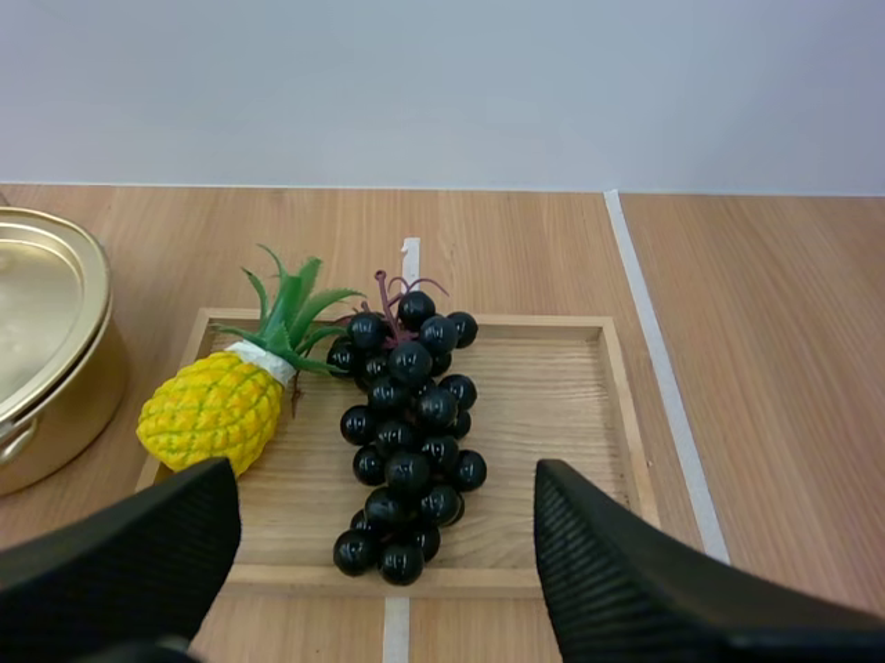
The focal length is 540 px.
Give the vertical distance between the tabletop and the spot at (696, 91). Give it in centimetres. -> 9.0cm.
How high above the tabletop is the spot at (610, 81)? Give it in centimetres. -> 9.6cm.
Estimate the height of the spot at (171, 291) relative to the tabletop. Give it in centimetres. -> 0.0cm.
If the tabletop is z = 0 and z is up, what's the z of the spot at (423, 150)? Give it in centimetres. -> 3.7cm.
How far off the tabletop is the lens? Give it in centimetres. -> 28.8cm.
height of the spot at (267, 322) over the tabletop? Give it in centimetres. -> 6.1cm.
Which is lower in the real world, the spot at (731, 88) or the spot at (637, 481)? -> The spot at (637, 481).
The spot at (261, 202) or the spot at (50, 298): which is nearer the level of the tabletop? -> The spot at (261, 202).
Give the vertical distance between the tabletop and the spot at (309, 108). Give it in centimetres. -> 7.2cm.
